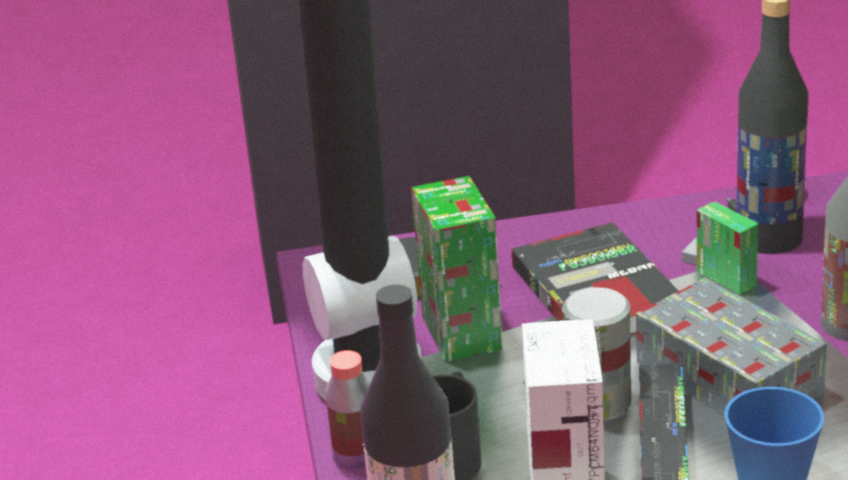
Tell me which of the bottle at (773, 137) and the box at (563, 401) is more distant from the lens.
The bottle.

How far away from the viewer does the cup at (773, 425) sit? Roughly is fine.
1.8m.

What is the distance between the camera and pixel (782, 65)? Roughly is fine.
2.0m.

